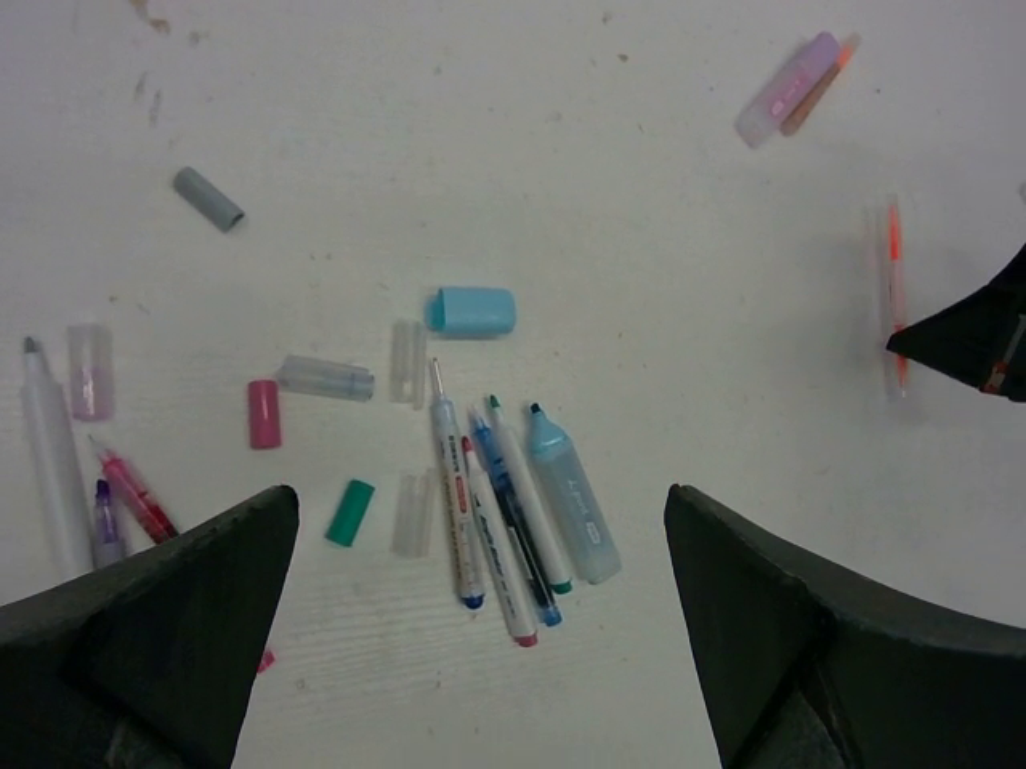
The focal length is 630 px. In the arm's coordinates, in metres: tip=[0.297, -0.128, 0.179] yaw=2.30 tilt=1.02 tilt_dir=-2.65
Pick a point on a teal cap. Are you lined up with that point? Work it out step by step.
Teal cap: pixel (358, 495)
Going straight down, the gripper lands at: (373, 483)
Error right in the image ~ -0.007 m
Error up in the image ~ -0.007 m
Image right, in the arm's axes = (cos(yaw), sin(yaw)) = (cos(2.30), sin(2.30)) = (-0.666, 0.746)
Image up, in the arm's axes = (-sin(yaw), cos(yaw)) = (-0.746, -0.666)
Move = error right * image right + error up * image up = -0.007 * (-0.666, 0.746) + (-0.007) * (-0.746, -0.666) = (0.010, -0.001) m
Target = tip + move = (0.297, -0.128) + (0.010, -0.001) = (0.307, -0.129) m
Length of the move = sqrt(0.010**2 + (-0.001)**2) = 0.010 m
Lined up (within 0.02 m)? 0.010 < 0.02, so yes
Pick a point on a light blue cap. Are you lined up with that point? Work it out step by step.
Light blue cap: pixel (460, 311)
Going straight down, the gripper lands at: (373, 483)
Error right in the image ~ 0.038 m
Error up in the image ~ 0.085 m
Image right, in the arm's axes = (cos(yaw), sin(yaw)) = (cos(2.30), sin(2.30)) = (-0.666, 0.746)
Image up, in the arm's axes = (-sin(yaw), cos(yaw)) = (-0.746, -0.666)
Move = error right * image right + error up * image up = 0.038 * (-0.666, 0.746) + 0.085 * (-0.746, -0.666) = (-0.089, -0.028) m
Target = tip + move = (0.297, -0.128) + (-0.089, -0.028) = (0.208, -0.156) m
Length of the move = sqrt((-0.089)**2 + (-0.028)**2) = 0.093 m
Lined up (within 0.02 m)? 0.093 >= 0.02, so no
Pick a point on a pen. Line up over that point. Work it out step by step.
Pen: pixel (443, 412)
Going straight down, the gripper lands at: (373, 483)
Error right in the image ~ 0.033 m
Error up in the image ~ 0.035 m
Image right, in the arm's axes = (cos(yaw), sin(yaw)) = (cos(2.30), sin(2.30)) = (-0.666, 0.746)
Image up, in the arm's axes = (-sin(yaw), cos(yaw)) = (-0.746, -0.666)
Move = error right * image right + error up * image up = 0.033 * (-0.666, 0.746) + 0.035 * (-0.746, -0.666) = (-0.048, 0.001) m
Target = tip + move = (0.297, -0.128) + (-0.048, 0.001) = (0.249, -0.127) m
Length of the move = sqrt((-0.048)**2 + 0.001**2) = 0.048 m
Lined up before moving (within 0.02 m)? 0.048 >= 0.02, so no
